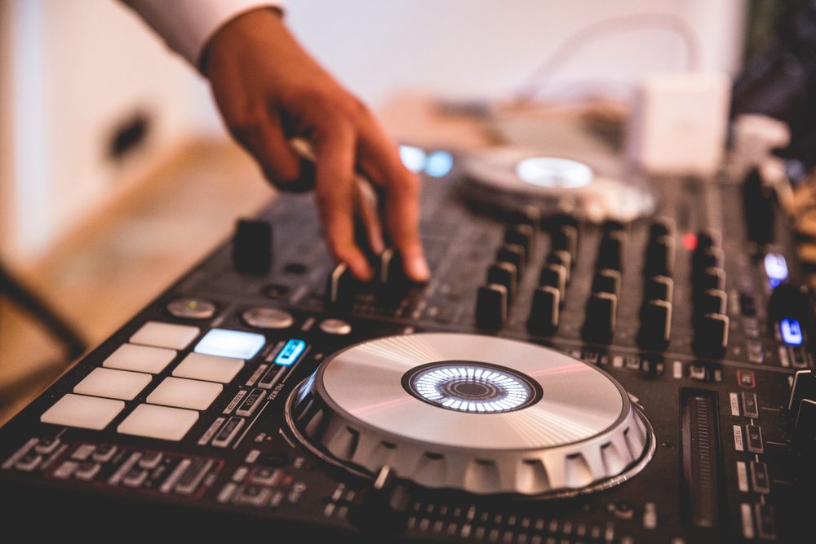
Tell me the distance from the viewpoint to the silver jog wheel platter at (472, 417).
75.2 cm
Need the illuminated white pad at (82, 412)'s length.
4.6 cm
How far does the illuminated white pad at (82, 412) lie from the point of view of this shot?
77.5 cm
